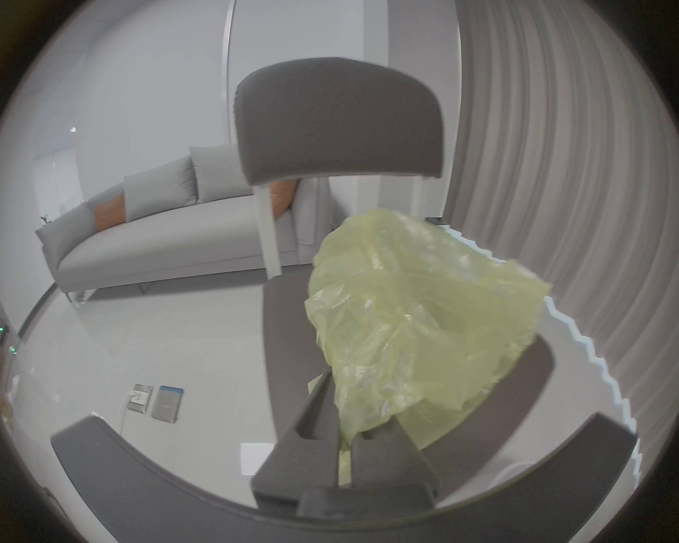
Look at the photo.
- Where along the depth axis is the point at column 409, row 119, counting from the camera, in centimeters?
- It's roughly 26.4 centimeters from the lens.
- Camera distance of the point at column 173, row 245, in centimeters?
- Somewhere near 70.0 centimeters.
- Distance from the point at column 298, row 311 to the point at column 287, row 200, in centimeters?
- That's roughly 65.1 centimeters.
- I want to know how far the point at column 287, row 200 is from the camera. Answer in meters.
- That's 0.756 meters.
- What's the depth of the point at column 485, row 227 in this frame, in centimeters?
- About 130.1 centimeters.
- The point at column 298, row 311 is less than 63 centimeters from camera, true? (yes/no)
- yes
